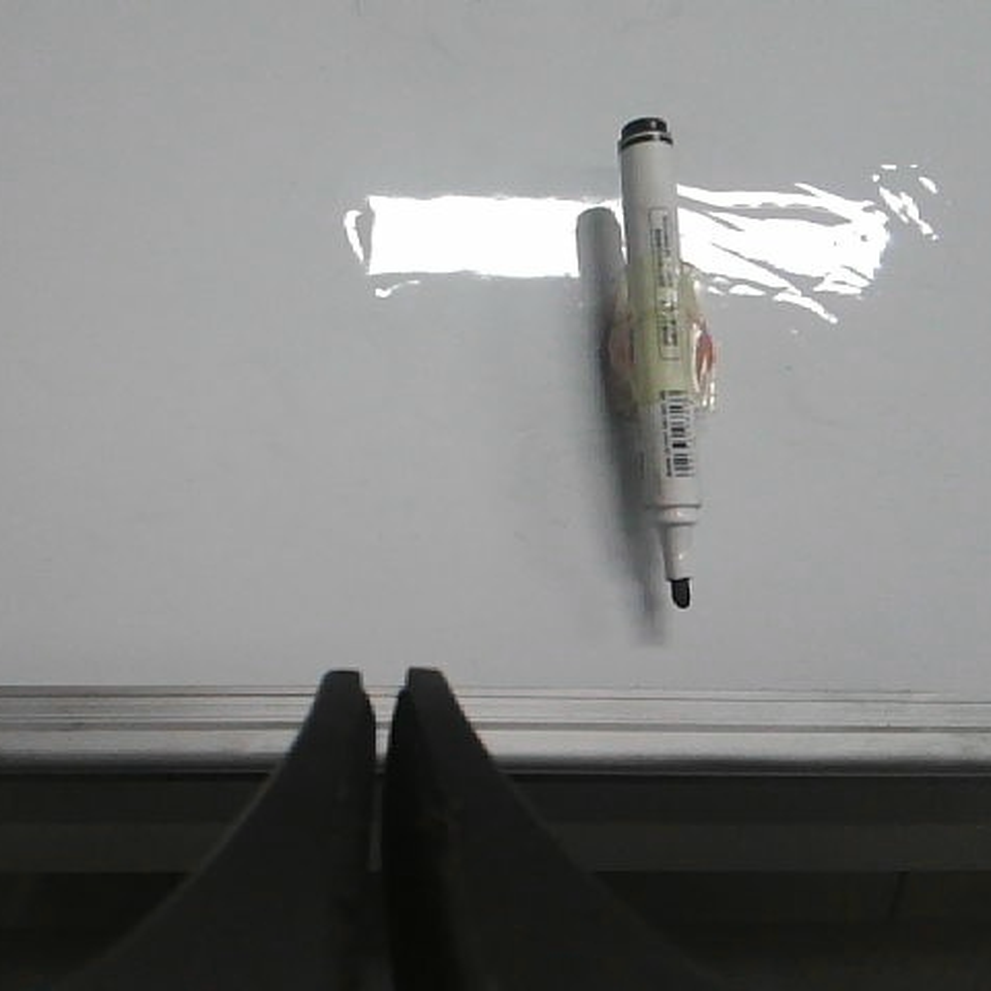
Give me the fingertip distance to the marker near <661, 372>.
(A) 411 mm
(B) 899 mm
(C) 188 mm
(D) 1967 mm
C
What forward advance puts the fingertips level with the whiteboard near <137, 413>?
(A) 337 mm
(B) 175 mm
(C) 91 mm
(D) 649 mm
B
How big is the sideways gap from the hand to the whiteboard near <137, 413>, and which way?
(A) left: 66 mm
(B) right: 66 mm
A
